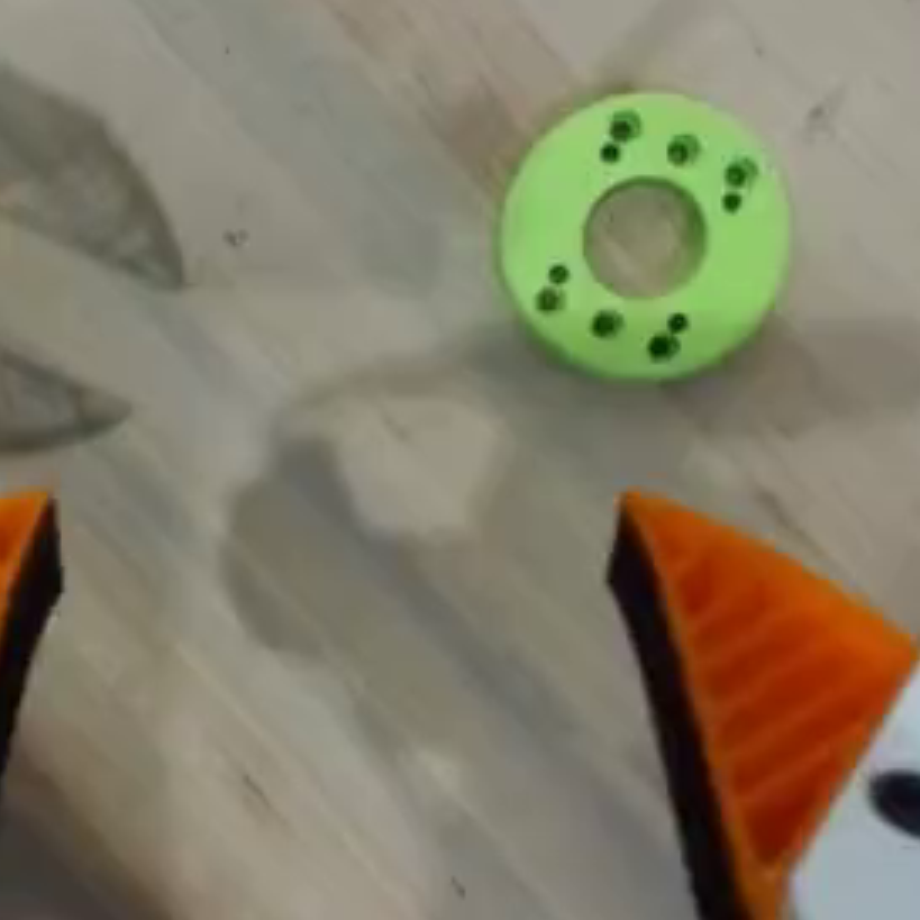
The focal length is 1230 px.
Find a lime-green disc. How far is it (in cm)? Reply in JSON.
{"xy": [645, 136], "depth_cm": 37.8}
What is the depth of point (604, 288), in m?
0.40
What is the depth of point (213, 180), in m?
0.42
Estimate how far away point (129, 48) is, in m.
0.41
